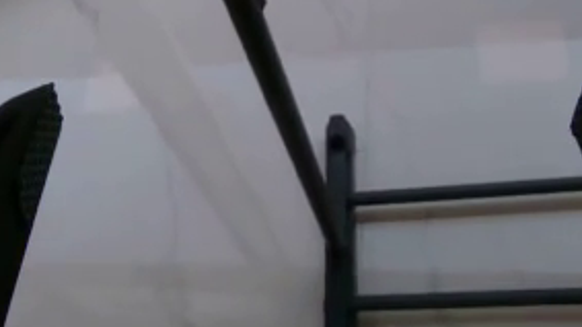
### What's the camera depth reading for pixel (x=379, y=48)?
Approximately 88.7 cm.

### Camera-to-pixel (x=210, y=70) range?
Maybe 92.1 cm.

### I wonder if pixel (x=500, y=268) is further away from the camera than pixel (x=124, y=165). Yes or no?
no

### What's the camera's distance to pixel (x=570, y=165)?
Roughly 76.2 cm.

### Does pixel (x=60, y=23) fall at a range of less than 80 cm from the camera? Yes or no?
no

